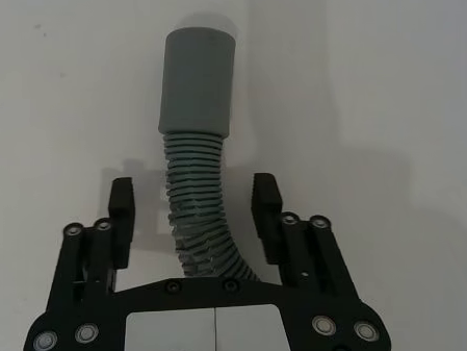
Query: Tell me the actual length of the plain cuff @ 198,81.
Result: It's 3.6 cm long.
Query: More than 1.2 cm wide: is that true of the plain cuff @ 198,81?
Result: yes
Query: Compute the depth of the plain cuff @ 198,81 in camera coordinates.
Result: About 13.9 cm.
